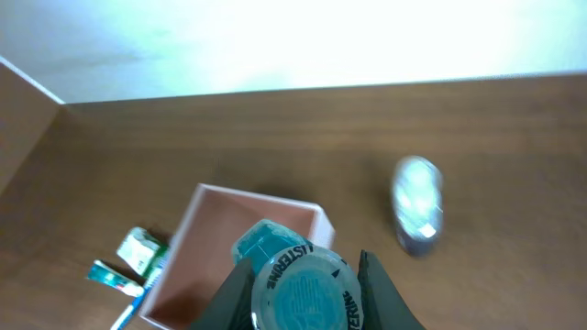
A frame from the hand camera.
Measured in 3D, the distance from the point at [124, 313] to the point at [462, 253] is 516 millimeters.
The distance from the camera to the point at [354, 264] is 417 millimeters.
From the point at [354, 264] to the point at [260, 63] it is 406 millimeters.
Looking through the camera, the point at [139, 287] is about 480 millimeters away.
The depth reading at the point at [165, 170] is 625 millimeters.
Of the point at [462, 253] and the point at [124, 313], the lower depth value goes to the point at [462, 253].
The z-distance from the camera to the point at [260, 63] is 584 millimeters.
